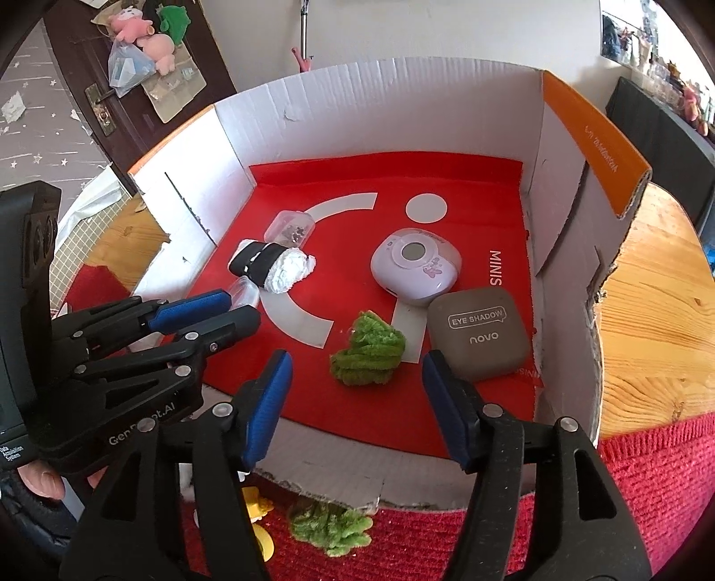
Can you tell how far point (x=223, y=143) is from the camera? 22.0 centimetres
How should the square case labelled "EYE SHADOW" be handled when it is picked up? It should be gripped gently by its opposite sides and kept level to avoid damaging its contents.
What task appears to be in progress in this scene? Small items appear to be being sorted into or out of a cardboard box using grippers.
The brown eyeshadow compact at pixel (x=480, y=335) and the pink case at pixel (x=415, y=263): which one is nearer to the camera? the brown eyeshadow compact
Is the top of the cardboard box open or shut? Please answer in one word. Open
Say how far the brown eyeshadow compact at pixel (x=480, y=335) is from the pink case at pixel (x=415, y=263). 5.3 centimetres
